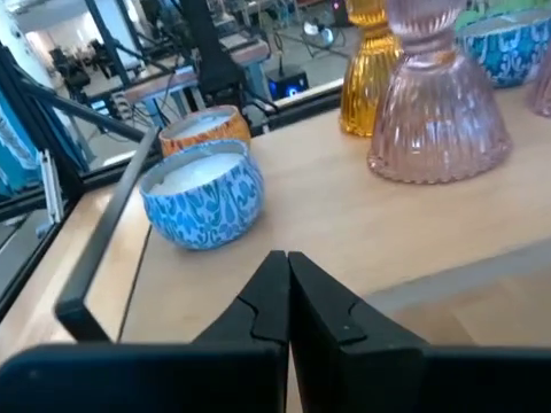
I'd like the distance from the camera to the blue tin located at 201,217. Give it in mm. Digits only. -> 167
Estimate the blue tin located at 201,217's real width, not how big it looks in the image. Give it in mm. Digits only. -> 57
